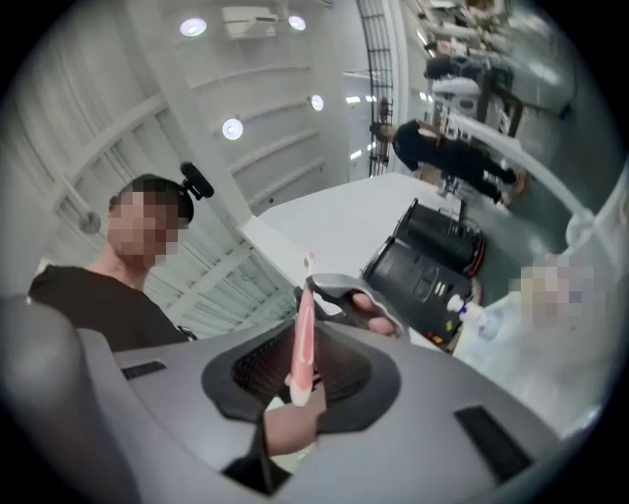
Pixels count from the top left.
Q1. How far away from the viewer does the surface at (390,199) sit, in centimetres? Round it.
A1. In this image, the depth of the surface at (390,199) is roughly 258 cm.

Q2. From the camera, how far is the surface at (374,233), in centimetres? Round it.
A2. The depth of the surface at (374,233) is 204 cm.

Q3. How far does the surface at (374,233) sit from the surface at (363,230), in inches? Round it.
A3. The distance from the surface at (363,230) to the surface at (374,233) is 7 in.

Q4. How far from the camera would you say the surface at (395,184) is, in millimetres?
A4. The range from the camera to the surface at (395,184) is 2961 mm.

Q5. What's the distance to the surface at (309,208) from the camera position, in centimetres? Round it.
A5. The range from the camera to the surface at (309,208) is 289 cm.

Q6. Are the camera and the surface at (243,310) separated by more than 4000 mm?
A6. no

